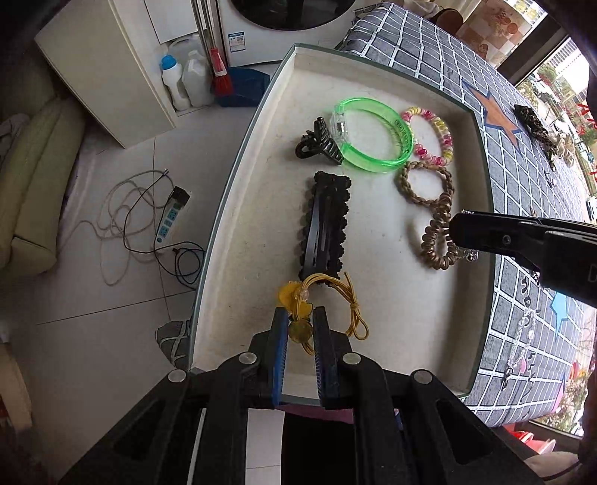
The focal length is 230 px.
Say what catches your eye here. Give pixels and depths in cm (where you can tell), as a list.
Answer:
- yellow hair tie (325,304)
- black scalloped clip (324,223): 16.1 cm

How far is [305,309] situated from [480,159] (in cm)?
22.4

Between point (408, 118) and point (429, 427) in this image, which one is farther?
point (408, 118)

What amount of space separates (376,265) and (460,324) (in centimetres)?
10.1

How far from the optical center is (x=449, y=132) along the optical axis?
0.647ft

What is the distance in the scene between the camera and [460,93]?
219 millimetres

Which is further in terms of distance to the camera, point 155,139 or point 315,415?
point 155,139

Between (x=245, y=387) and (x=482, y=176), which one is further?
(x=482, y=176)

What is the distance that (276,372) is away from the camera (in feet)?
0.246

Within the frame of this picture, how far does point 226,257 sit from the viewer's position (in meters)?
0.157

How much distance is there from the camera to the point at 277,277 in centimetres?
15.9

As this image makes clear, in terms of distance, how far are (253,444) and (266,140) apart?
0.925 metres

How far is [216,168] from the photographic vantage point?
2.484 feet

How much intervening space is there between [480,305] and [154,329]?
86.6cm

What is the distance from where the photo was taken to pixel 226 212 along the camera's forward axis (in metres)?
0.138

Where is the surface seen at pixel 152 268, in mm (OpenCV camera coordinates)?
(-520, 48, 685)

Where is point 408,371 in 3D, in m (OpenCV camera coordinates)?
(0.089, 0.096, 0.158)

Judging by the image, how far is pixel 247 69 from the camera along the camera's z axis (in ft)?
2.527
